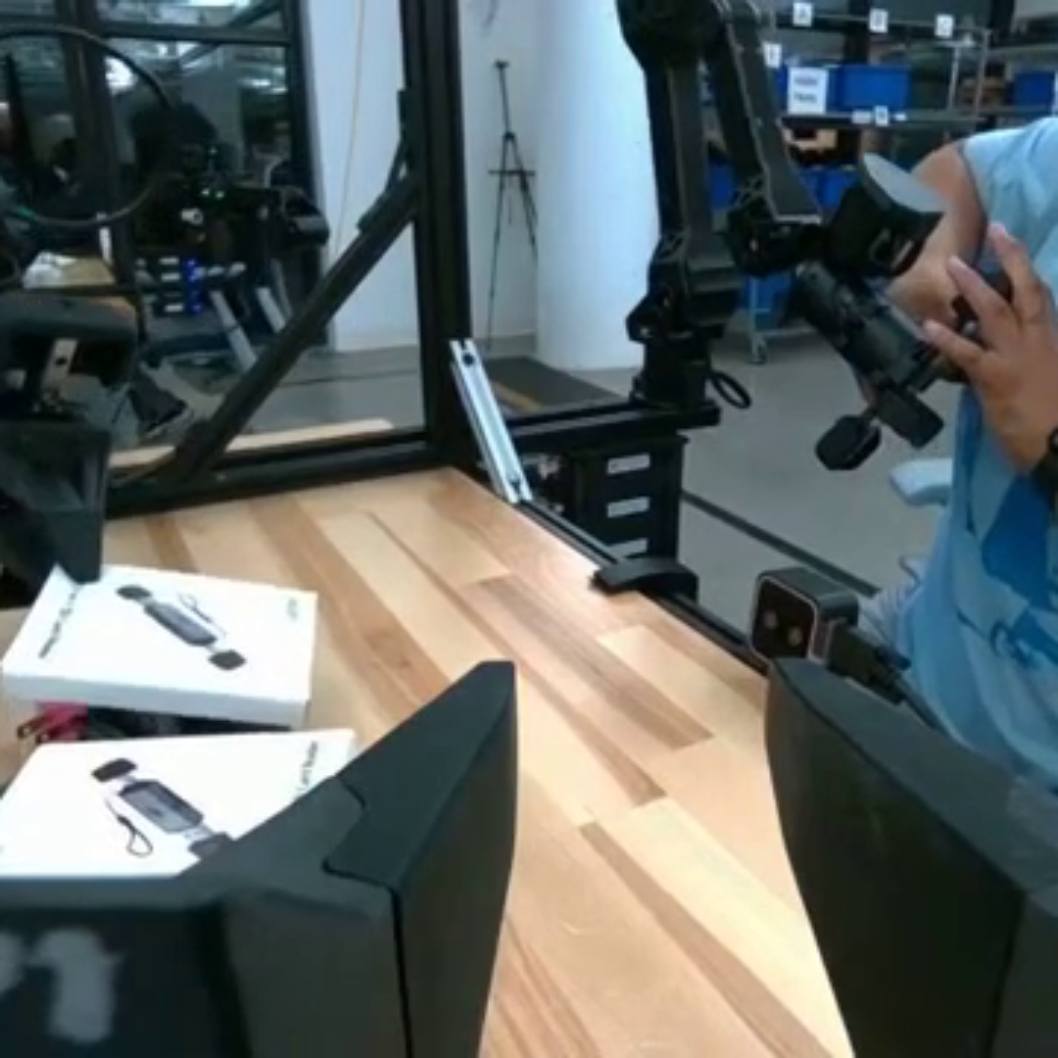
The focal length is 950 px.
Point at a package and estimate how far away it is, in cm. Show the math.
Pixel: (151, 642)
Edge pixels: (21, 632), (311, 656)
Size in the image = √((311 - 21)² + (656 - 632)²) = 291 px
Real size ≈ 11.5 cm
Depth = focal length · real size / size in the image = 950 · 11.5 / 291 = 37.5 cm
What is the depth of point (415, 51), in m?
0.700
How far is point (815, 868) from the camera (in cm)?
9.1
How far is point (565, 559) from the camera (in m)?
0.620
